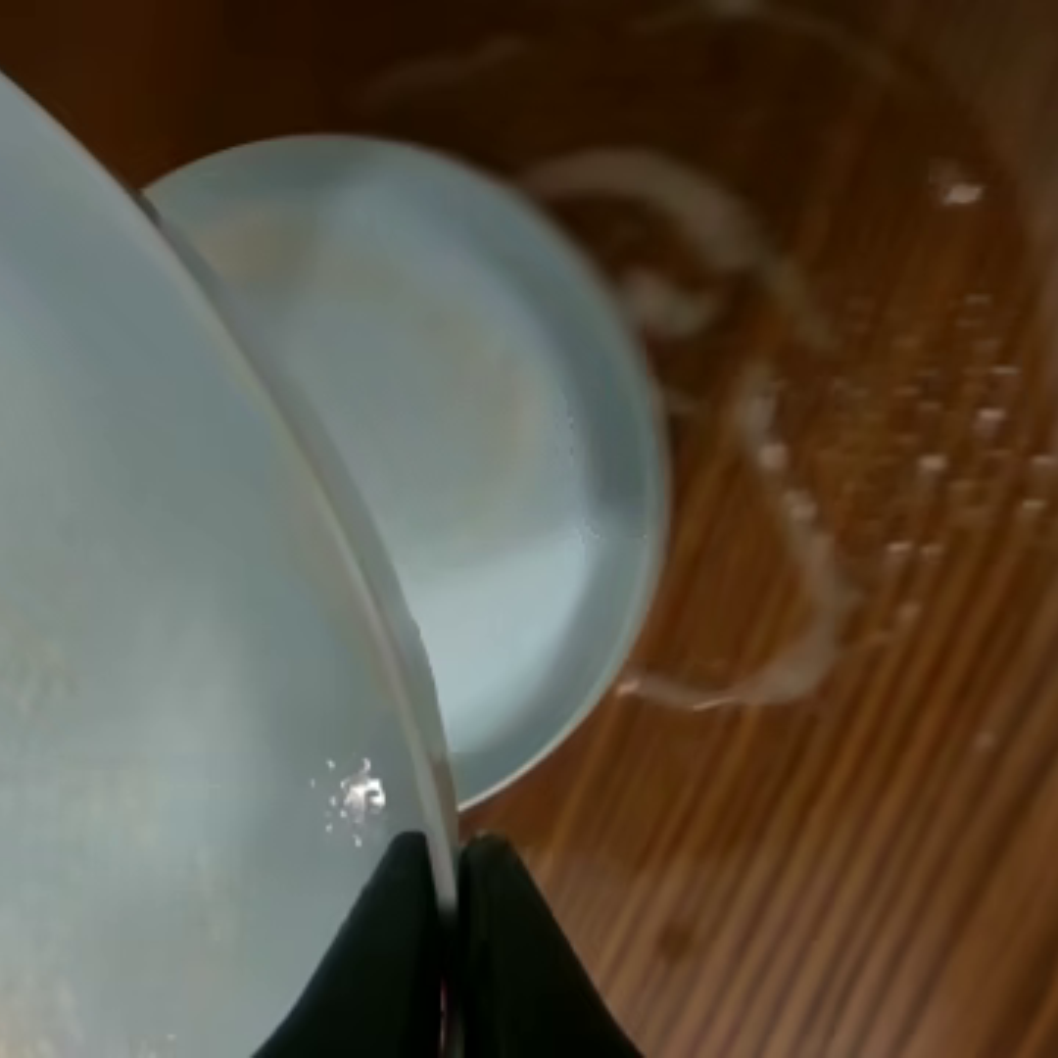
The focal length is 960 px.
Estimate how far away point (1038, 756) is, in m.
0.232
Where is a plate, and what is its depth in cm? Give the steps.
Pixel: (415, 295)
Endpoints: (321, 135), (608, 685)
Size in pixels = √((608 − 321)² + (685 − 135)²) = 620 px
Actual size ≈ 16.3 cm
Depth = focal length × actual size / size in pixels = 960 × 16.3 / 620 = 25.2 cm
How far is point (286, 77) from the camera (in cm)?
25.9
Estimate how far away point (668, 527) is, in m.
0.246
